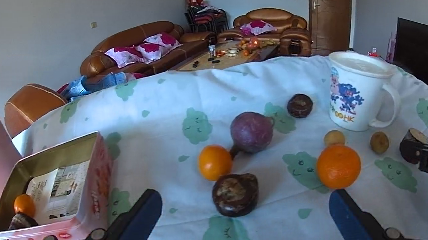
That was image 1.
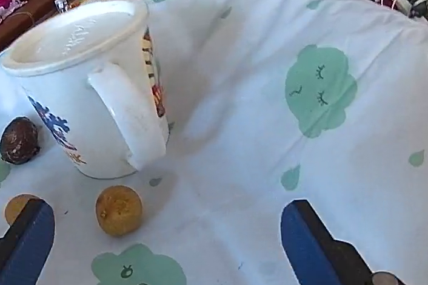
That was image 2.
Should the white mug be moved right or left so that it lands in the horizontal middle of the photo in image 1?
left
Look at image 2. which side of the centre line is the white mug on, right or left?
left
